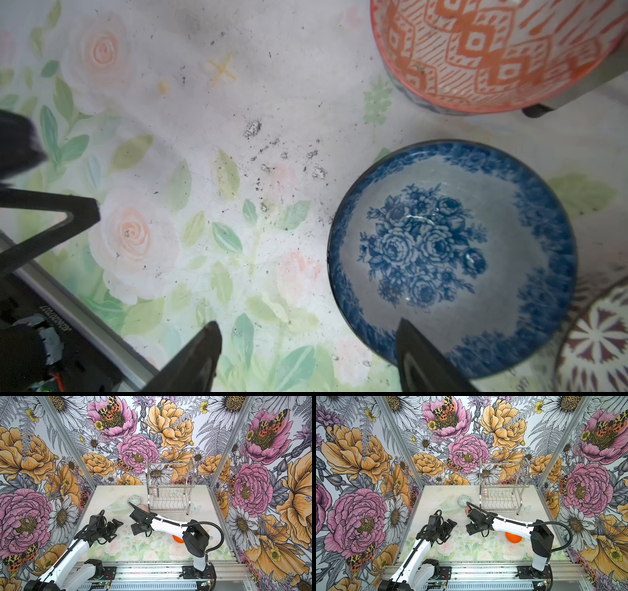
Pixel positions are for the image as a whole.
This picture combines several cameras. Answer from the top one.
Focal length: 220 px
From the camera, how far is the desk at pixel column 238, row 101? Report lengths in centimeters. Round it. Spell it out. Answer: twenty centimetres
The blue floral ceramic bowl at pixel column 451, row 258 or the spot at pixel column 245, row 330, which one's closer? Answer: the blue floral ceramic bowl at pixel column 451, row 258
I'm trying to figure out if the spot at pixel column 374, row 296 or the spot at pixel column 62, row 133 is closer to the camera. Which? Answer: the spot at pixel column 374, row 296
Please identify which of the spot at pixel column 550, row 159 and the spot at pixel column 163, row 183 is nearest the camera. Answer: the spot at pixel column 550, row 159
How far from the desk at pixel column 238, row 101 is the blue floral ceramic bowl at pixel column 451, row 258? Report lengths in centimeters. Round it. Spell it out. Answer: twenty-one centimetres
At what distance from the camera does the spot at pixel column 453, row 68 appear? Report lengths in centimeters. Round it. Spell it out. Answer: fifteen centimetres
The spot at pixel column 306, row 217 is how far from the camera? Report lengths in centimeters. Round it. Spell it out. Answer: nineteen centimetres
